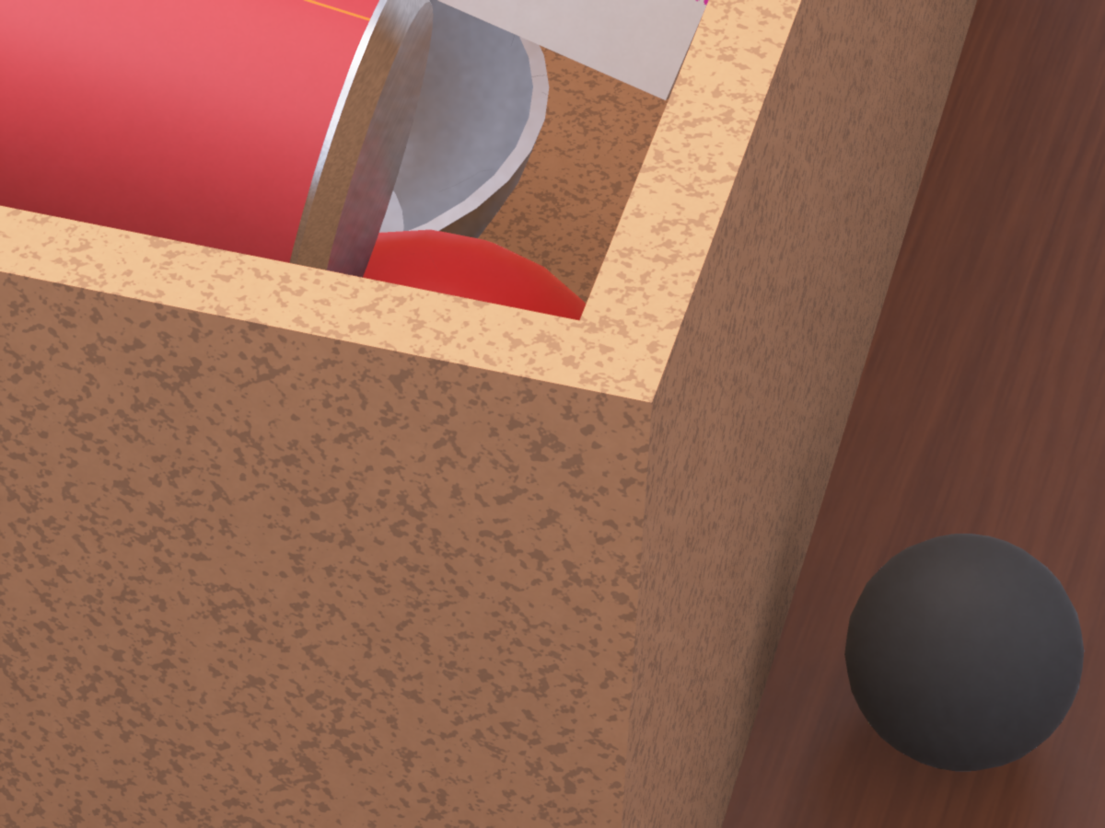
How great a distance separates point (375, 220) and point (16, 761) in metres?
0.12

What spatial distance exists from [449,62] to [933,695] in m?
0.19

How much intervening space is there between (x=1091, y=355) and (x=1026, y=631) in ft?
0.39

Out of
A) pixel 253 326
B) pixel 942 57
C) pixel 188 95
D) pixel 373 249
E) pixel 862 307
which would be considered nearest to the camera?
pixel 253 326

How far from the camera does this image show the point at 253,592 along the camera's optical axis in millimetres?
481

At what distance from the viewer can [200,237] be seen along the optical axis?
0.55 m

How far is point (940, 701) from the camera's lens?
23.82 inches

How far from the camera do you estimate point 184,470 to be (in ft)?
1.54

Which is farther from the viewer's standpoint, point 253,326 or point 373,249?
point 373,249

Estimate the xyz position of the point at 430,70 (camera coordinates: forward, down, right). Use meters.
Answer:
(0.734, -0.068, -0.024)

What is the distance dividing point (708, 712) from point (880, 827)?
0.07 m

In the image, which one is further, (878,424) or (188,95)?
(878,424)

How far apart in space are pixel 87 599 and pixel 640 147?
0.930 ft

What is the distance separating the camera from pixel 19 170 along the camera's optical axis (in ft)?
1.79

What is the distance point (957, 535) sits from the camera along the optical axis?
62.0cm

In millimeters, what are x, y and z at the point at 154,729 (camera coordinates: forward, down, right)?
(503, 43, -54)

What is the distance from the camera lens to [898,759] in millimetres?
631

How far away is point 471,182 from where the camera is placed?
0.71 metres

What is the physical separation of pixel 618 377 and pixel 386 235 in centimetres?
17.8

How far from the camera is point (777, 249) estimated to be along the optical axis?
1.752ft

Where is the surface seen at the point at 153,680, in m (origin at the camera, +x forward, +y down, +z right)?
(0.497, 0.036, -0.053)

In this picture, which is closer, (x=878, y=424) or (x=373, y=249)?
(x=373, y=249)

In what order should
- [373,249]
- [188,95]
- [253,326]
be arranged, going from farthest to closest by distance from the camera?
1. [373,249]
2. [188,95]
3. [253,326]
